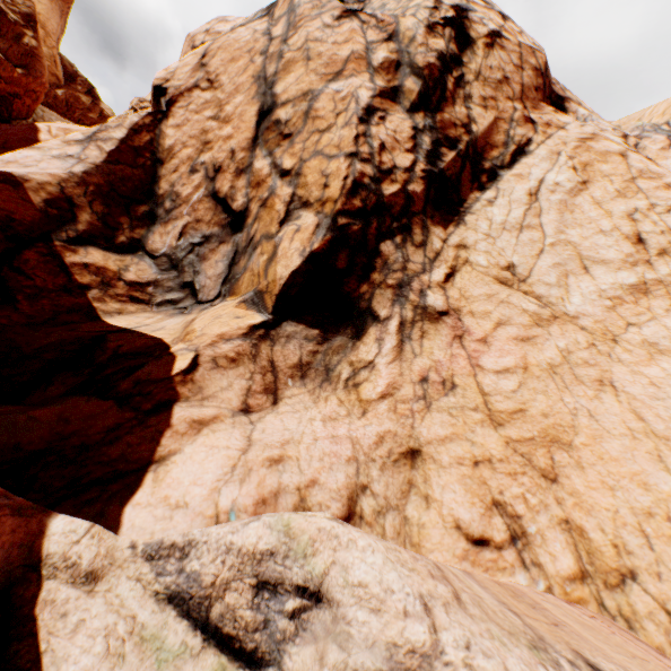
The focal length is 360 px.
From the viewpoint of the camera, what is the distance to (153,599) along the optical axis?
4.75m

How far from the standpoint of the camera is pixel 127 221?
14.3 metres

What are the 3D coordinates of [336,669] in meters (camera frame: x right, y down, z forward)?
(0.00, 3.57, 3.93)

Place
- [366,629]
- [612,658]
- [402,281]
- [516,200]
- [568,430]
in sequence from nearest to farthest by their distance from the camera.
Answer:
[366,629] → [612,658] → [568,430] → [402,281] → [516,200]

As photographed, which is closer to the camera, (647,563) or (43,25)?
(647,563)

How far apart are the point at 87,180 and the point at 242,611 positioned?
601 inches

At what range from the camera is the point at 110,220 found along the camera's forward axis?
13.8 metres

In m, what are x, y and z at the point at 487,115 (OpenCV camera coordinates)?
(5.86, -8.51, 13.94)

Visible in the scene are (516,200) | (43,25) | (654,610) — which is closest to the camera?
(654,610)

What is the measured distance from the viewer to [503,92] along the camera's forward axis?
14476 mm

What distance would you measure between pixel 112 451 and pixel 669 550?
441 inches

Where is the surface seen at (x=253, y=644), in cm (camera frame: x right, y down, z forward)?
(-101, 378, 447)

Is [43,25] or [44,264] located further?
[43,25]

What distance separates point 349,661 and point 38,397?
8.67 m

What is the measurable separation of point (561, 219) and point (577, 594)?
11278 millimetres

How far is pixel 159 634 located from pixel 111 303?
1089cm

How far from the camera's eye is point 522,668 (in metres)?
3.73

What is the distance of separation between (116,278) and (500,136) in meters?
15.6

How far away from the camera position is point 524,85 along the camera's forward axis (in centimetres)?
1495

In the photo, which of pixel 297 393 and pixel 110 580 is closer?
pixel 110 580

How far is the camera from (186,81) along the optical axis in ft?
52.9

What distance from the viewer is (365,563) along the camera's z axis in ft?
15.4

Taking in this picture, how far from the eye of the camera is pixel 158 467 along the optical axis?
6.91m
